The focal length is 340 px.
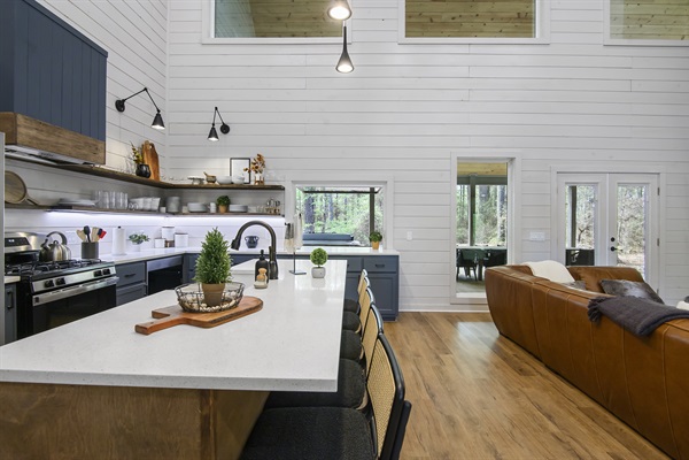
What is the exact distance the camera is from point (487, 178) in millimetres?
6824

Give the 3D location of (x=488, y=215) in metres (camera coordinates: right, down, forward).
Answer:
(2.59, -0.26, 6.07)

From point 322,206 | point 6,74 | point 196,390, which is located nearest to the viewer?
point 196,390

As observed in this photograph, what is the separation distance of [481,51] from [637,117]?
2.44 m

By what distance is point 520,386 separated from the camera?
2.58 meters

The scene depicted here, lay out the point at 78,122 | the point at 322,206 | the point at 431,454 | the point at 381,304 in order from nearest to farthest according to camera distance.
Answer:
the point at 431,454, the point at 78,122, the point at 381,304, the point at 322,206

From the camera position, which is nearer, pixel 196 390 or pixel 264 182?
pixel 196 390

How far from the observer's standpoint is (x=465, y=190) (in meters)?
6.42

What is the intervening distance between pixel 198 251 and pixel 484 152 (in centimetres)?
418

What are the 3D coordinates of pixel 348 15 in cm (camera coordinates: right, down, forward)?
(3, -165, 260)

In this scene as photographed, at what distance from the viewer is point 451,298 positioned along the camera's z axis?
15.8 ft

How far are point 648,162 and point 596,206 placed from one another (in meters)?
0.95

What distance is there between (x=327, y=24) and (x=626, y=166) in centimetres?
478

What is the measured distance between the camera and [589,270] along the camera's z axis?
3863 mm

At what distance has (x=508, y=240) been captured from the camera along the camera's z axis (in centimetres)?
502

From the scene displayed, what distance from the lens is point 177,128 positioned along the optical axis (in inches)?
195

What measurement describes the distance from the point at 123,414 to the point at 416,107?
487 cm

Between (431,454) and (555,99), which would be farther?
(555,99)

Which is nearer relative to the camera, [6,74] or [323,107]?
[6,74]

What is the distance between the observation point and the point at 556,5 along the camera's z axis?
191 inches

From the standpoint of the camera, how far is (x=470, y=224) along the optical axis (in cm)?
666

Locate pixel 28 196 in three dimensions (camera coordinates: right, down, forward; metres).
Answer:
(-2.67, -0.29, 2.84)

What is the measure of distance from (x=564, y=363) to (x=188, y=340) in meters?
2.76
